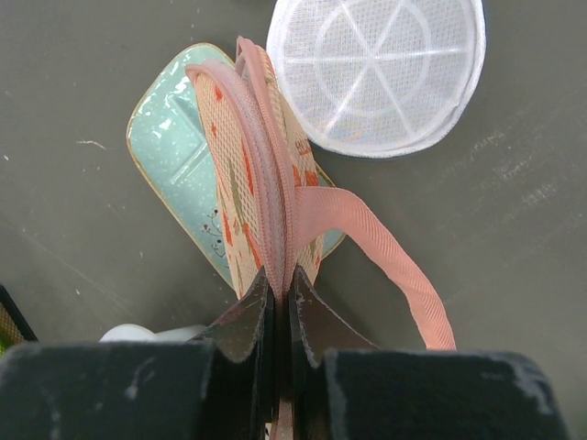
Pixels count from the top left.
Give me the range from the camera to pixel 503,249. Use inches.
11.0 inches
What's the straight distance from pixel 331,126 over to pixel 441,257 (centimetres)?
14.0 centimetres
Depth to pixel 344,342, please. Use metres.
0.081 metres
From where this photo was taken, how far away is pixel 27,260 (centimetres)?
45.2 centimetres
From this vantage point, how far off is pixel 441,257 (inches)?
11.6 inches
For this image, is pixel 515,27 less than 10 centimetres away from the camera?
no
